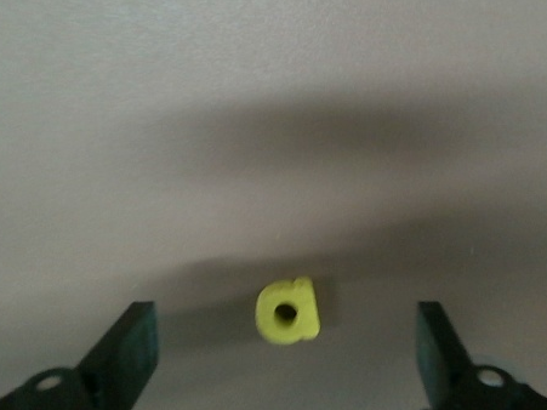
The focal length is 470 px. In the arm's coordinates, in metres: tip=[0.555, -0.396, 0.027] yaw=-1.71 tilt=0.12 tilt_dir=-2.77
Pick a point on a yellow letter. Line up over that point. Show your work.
Yellow letter: at (285, 308)
Where the gripper would land: (287, 268)
Error right in the picture: about -0.002 m
Error up in the picture: about -0.017 m
Picture right, in the arm's axes = (cos(yaw), sin(yaw)) = (cos(-1.71), sin(-1.71)) = (-0.139, -0.990)
Picture up, in the arm's axes = (-sin(yaw), cos(yaw)) = (0.990, -0.139)
Move = error right * picture right + error up * picture up = -0.002 * (-0.139, -0.990) + (-0.017) * (0.990, -0.139) = (-0.017, 0.004) m
Goal = tip + move = (0.555, -0.396) + (-0.017, 0.004) = (0.538, -0.392) m
Length of the move = sqrt((-0.017)^2 + 0.004^2) = 0.017 m
Lined up before moving (within 0.02 m)? 0.017 < 0.02, so yes
